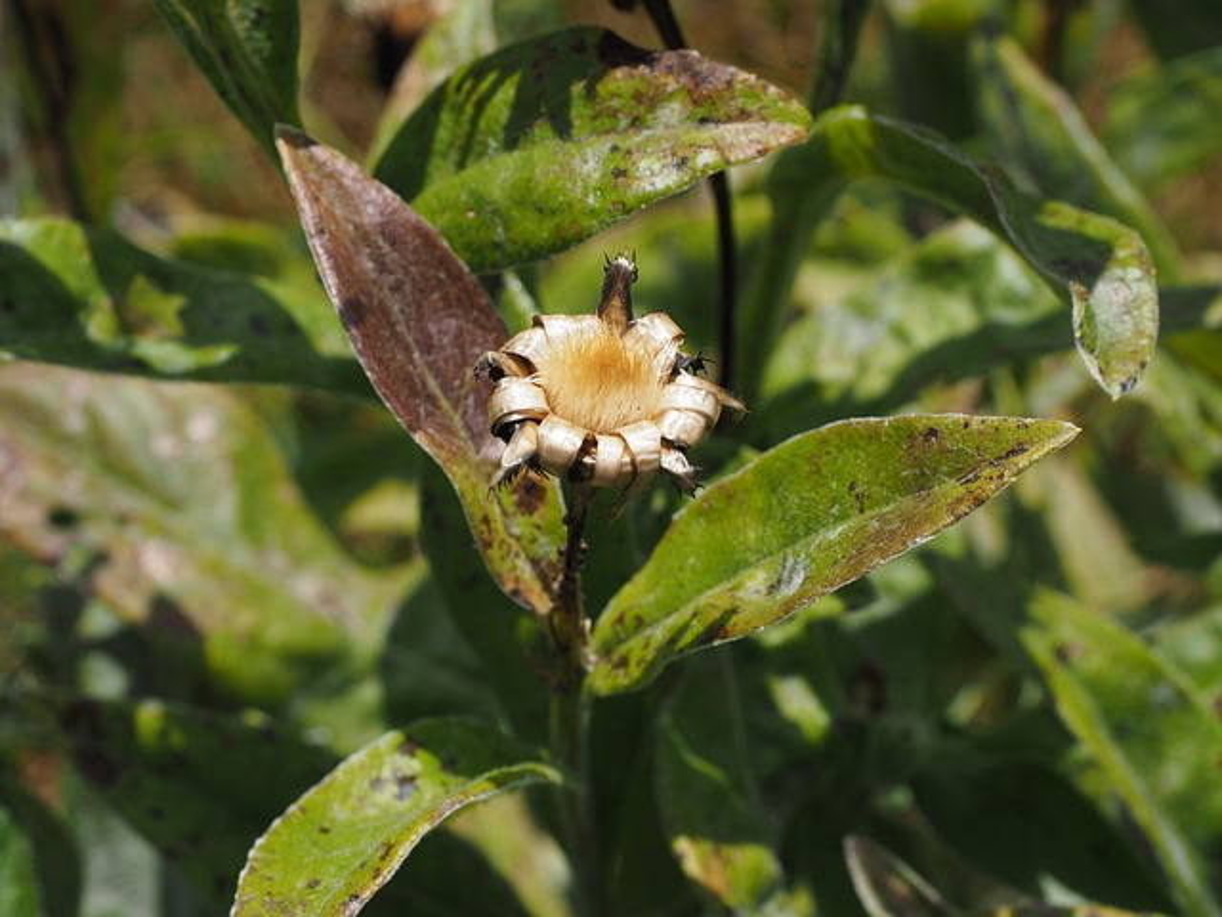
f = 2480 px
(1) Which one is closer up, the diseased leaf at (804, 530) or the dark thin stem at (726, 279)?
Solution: the diseased leaf
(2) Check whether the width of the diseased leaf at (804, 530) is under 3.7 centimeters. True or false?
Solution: true
